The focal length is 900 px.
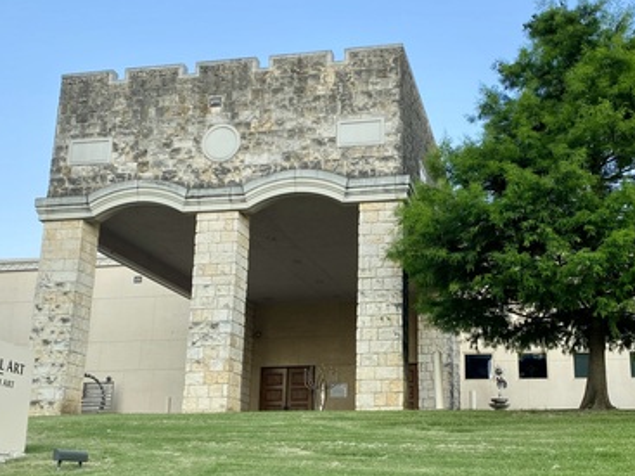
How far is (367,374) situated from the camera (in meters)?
22.1

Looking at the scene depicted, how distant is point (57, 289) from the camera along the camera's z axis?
24.5 meters

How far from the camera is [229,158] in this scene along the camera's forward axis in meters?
24.5

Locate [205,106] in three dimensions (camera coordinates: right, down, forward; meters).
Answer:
(-3.06, -3.59, 24.92)

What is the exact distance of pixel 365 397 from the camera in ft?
72.1

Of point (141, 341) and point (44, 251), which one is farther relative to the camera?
point (141, 341)

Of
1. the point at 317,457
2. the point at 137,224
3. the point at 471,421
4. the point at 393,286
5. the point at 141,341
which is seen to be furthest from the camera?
the point at 141,341

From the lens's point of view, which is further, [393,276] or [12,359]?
[393,276]

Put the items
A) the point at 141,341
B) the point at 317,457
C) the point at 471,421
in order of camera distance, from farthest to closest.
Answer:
the point at 141,341 > the point at 471,421 > the point at 317,457

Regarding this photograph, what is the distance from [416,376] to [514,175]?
42.6 feet

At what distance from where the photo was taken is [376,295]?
2254 centimetres

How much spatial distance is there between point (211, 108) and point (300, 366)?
1354 centimetres

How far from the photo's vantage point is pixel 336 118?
939 inches

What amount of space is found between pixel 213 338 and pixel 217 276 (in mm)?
1688

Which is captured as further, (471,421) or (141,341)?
(141,341)

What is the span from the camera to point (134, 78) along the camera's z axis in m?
25.7

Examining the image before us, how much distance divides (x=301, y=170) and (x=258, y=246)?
6083mm

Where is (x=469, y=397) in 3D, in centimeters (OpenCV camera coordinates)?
(573, 599, 3357)

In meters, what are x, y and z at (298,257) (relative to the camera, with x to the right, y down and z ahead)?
(-0.63, 0.64, 30.15)

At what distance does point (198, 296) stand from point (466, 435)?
1108cm

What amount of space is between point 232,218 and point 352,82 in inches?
189

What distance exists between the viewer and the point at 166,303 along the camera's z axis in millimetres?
35810

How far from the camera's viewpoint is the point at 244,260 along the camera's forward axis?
24.3 metres
